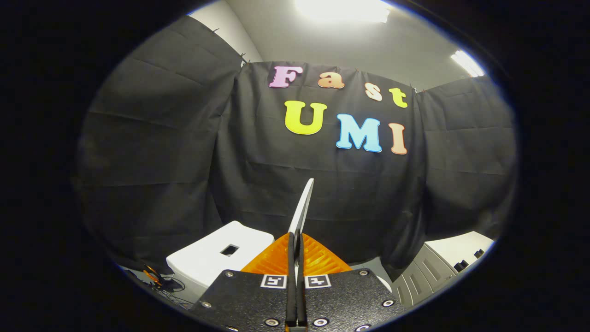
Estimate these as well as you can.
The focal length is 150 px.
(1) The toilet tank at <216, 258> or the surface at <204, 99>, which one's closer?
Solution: the toilet tank at <216, 258>
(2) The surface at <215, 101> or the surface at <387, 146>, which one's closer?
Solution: the surface at <215, 101>
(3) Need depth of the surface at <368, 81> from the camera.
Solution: 107.8 centimetres
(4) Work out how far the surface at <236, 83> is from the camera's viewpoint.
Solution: 100.6 centimetres
